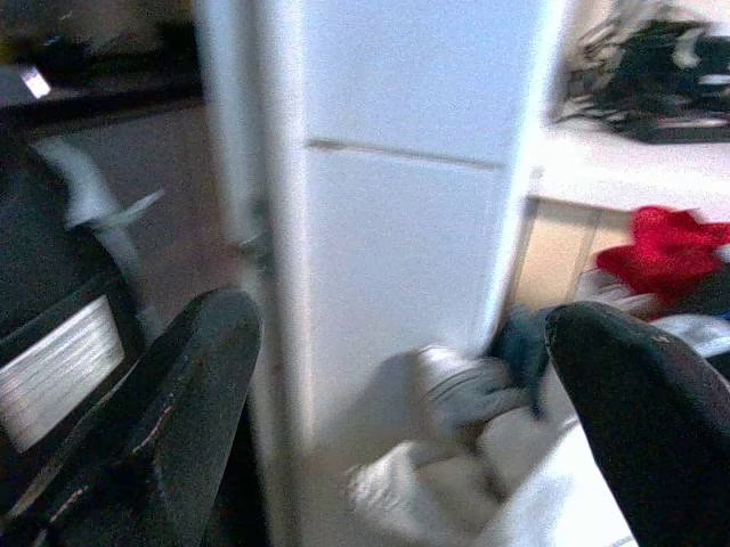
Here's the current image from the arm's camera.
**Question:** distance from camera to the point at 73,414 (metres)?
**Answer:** 0.244

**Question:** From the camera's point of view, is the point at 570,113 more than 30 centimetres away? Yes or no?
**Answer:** Yes.

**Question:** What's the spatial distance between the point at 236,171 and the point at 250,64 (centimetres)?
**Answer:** 7.0

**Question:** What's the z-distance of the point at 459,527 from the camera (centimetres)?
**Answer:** 21.3

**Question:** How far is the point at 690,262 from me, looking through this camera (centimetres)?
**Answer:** 24.3

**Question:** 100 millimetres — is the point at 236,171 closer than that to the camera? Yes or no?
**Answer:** No.

